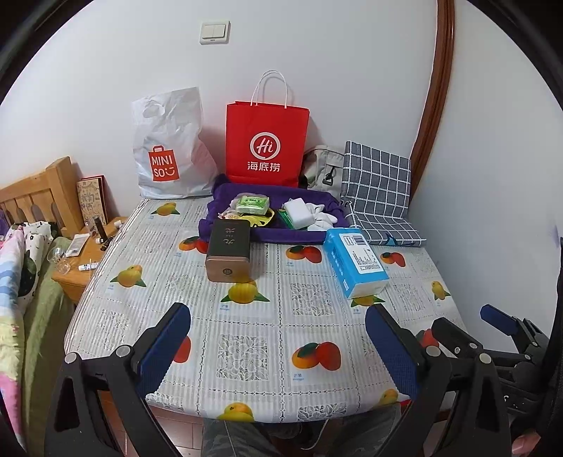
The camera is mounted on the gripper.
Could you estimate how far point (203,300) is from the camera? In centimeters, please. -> 36.8 centimeters
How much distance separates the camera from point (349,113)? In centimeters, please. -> 61.8 centimeters
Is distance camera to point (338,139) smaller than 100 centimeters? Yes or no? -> yes
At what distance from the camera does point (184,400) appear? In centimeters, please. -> 23.3 centimeters
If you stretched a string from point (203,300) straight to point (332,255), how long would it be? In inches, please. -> 11.1 inches
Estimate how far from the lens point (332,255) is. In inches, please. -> 18.3 inches
